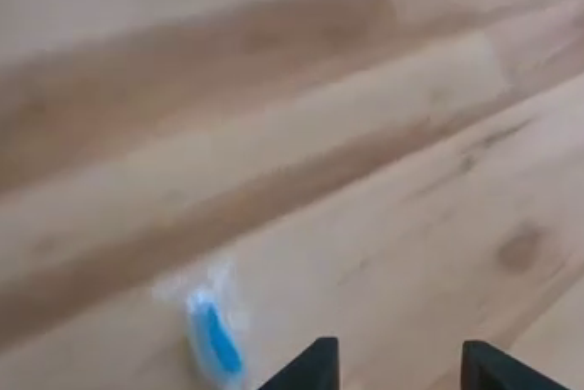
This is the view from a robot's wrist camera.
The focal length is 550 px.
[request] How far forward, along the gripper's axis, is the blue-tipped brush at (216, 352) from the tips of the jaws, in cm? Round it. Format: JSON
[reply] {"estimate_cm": 6}
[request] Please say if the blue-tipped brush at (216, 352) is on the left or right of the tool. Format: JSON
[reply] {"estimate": "left"}
